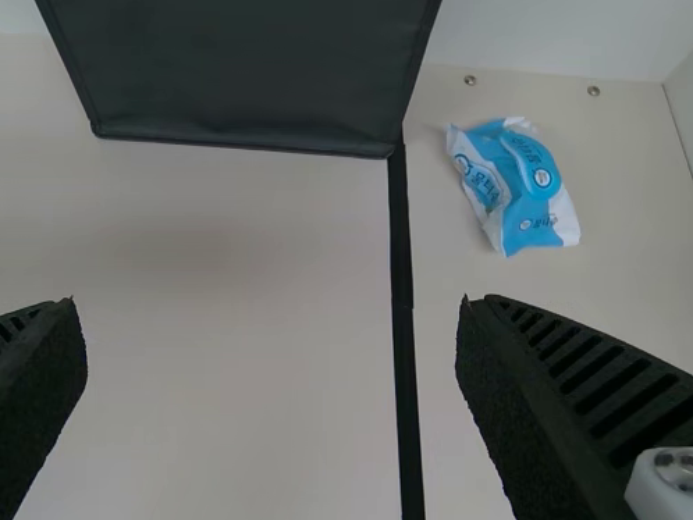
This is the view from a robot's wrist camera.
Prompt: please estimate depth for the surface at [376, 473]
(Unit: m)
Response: 0.409 meters.

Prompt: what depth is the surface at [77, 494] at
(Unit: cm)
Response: 37.1 centimeters.

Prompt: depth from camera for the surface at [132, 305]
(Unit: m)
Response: 0.440 meters.

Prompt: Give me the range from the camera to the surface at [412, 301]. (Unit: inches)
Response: 18.8 inches.

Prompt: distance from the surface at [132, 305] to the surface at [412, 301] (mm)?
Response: 236 millimeters.

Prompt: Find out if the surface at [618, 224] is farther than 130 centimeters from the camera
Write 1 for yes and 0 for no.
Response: 0

